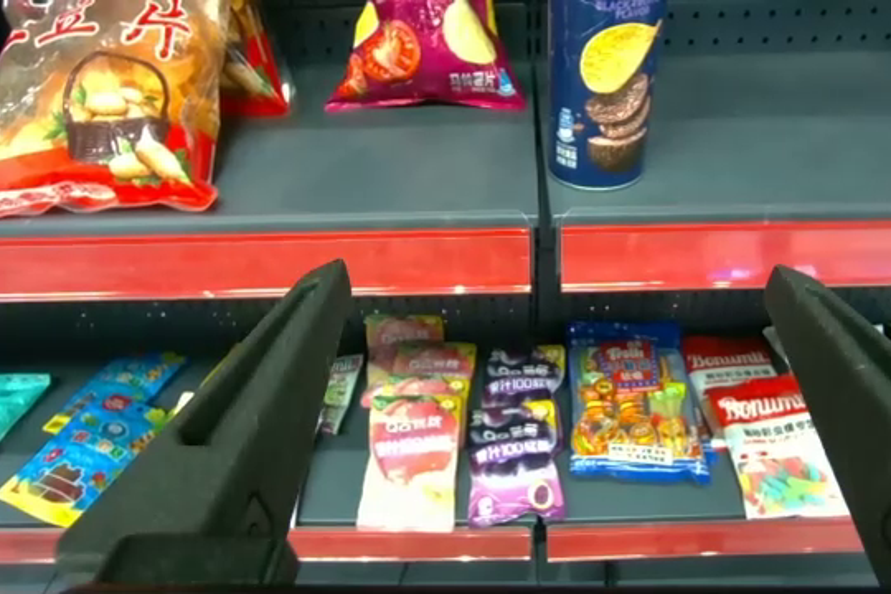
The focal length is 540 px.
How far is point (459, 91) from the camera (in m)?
0.445
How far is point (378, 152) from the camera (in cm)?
39.9
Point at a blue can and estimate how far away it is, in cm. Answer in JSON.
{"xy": [604, 30], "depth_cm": 28.7}
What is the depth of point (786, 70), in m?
0.507
